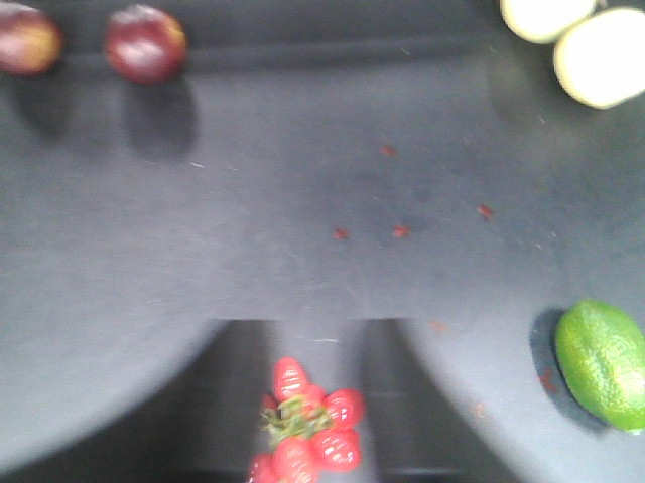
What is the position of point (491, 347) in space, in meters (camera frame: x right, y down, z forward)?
(0.129, 0.092, 0.357)

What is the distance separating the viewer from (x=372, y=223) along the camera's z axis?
399mm

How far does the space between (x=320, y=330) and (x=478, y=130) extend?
9.24 inches

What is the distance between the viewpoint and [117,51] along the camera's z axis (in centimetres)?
40.5

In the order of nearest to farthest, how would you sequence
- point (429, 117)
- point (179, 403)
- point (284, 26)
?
point (179, 403) < point (429, 117) < point (284, 26)

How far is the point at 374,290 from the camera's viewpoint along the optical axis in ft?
1.22

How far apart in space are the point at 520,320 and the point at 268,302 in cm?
18.6

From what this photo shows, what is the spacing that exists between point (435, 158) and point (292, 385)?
0.774ft

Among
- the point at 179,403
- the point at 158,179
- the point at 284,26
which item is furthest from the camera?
the point at 284,26

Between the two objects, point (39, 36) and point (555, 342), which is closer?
point (555, 342)

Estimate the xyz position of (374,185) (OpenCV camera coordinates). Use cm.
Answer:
(5.3, -2.8, 41.6)

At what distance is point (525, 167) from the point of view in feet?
1.42

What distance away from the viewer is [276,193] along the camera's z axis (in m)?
0.41

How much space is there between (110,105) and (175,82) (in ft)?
0.20

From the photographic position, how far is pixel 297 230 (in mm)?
392

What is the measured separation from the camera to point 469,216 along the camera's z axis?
40.7 centimetres

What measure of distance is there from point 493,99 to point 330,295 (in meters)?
0.25

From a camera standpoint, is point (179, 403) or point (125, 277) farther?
point (125, 277)

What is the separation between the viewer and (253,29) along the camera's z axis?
0.49 metres

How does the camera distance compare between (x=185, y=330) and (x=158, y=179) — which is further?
(x=158, y=179)

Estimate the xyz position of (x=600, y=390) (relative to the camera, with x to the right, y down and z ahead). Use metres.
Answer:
(0.180, 0.107, 0.311)

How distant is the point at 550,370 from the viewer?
0.35 m

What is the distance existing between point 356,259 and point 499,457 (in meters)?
0.31
